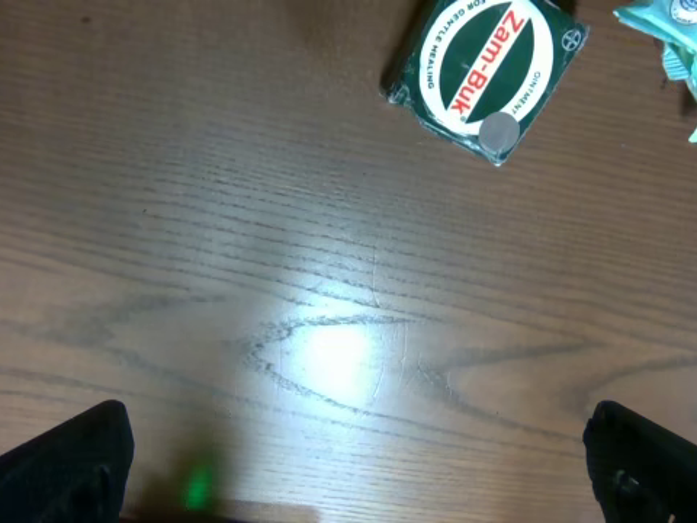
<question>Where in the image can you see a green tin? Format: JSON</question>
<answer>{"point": [485, 73]}</answer>
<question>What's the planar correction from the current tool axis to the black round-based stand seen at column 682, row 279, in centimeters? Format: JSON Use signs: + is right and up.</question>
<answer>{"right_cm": null, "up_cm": null}</answer>
